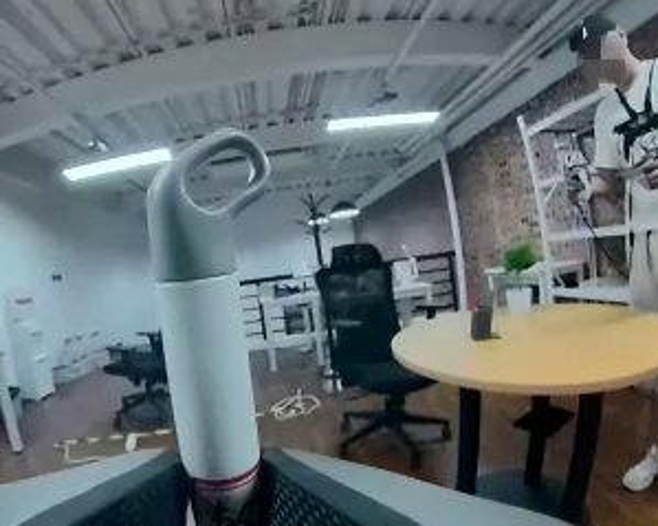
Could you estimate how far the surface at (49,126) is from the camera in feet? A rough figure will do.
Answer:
10 ft
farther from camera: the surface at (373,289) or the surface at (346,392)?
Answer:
The surface at (346,392)
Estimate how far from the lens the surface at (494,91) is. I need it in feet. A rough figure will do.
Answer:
18 ft
